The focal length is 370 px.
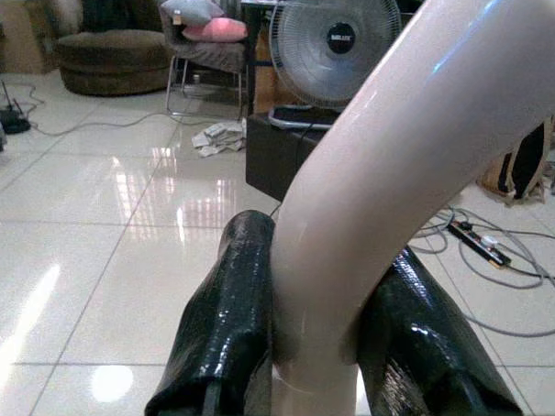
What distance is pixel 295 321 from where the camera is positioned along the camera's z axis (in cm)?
7.0

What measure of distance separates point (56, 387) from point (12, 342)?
17.6 cm

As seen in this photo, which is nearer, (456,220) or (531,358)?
(531,358)

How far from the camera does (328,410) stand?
0.085 metres

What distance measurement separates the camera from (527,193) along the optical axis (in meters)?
1.473

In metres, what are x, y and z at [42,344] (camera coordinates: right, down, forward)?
(-0.535, 0.312, 0.856)

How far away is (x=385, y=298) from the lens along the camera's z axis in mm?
63

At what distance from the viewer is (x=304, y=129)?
48.16 inches

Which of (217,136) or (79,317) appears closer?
(79,317)

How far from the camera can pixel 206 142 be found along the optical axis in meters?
1.719

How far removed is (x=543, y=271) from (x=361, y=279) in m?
1.352

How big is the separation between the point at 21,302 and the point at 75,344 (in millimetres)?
214

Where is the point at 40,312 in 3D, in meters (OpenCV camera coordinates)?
(-0.582, 0.258, 0.922)

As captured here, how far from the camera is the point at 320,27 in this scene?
1107mm

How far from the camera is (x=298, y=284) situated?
0.215ft

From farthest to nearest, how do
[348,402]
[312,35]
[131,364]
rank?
[312,35]
[131,364]
[348,402]

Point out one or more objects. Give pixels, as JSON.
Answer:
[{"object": "curved dustpan handle", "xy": [398, 149]}]

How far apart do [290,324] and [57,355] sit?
0.962m
